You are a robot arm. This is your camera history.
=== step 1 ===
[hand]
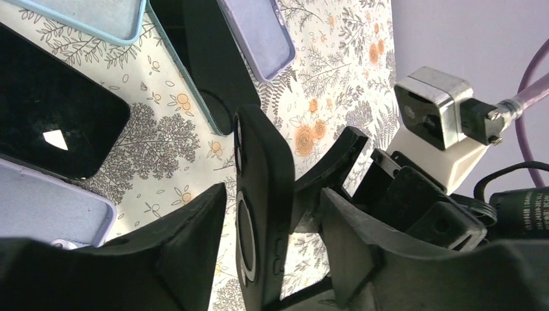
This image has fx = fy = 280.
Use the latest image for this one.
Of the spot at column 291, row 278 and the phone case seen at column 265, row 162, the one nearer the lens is the phone case seen at column 265, row 162.
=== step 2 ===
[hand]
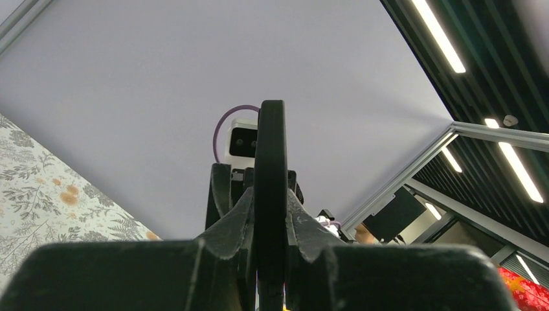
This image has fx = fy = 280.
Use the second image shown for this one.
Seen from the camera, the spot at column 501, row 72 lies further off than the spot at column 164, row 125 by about 144.9 cm.
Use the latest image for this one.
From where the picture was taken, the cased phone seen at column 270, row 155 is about 10.2 cm away.
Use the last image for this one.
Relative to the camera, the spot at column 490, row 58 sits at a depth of 225.3 cm.
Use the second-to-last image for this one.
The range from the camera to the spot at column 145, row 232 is 8.6 cm.
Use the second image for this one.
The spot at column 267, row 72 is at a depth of 78.9 cm.
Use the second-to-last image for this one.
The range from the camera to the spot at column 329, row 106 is 44.9 cm.
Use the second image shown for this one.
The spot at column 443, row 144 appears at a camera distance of 92.7 cm.
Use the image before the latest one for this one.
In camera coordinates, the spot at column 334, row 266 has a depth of 11.6 cm.
